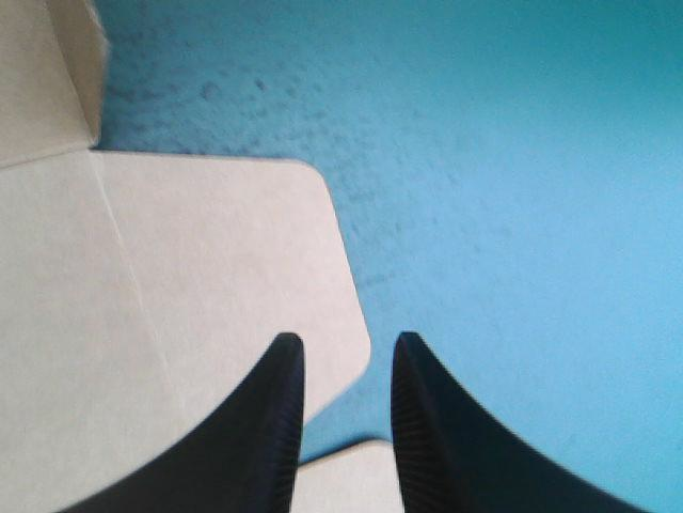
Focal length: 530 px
Estimate how far the surface at (602, 233) lies from the surface at (524, 142) in the physical scene. [millimeters] No need to be exact.
81
For this image, determine the depth of the surface at (30, 217). [millimeters] No need to be exact.
232
Estimate the distance from the camera to the surface at (602, 233). [millimeters] No need to be exact.
336
